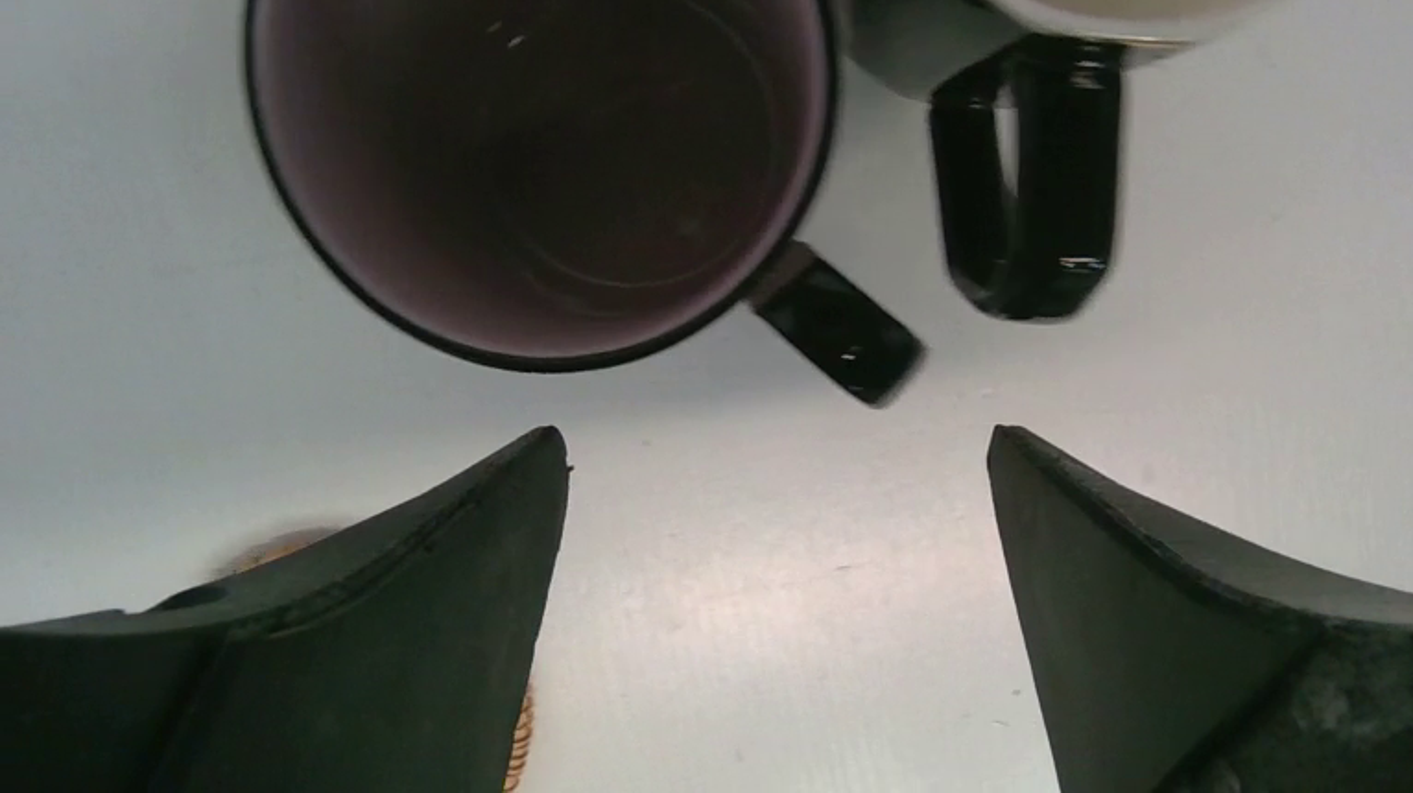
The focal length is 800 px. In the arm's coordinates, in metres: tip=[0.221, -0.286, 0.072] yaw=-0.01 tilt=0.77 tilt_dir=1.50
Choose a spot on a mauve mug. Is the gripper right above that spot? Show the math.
Mauve mug: pixel (539, 74)
Going straight down, the gripper lands at: (767, 393)
Error right in the image ≈ -0.055 m
Error up in the image ≈ 0.080 m
Image right, in the arm's axes = (cos(yaw), sin(yaw)) = (cos(-0.01), sin(-0.01)) = (1.000, -0.010)
Image up, in the arm's axes = (-sin(yaw), cos(yaw)) = (0.010, 1.000)
Move = error right × image right + error up × image up = -0.055 × (1.000, -0.010) + 0.080 × (0.010, 1.000) = (-0.054, 0.081) m
Goal = tip + move = (0.221, -0.286) + (-0.054, 0.081) = (0.167, -0.205) m
Length of the move = √((-0.054)² + 0.081²) = 0.097 m
Lined up (within 0.02 m)? 0.097 ≥ 0.02, so no
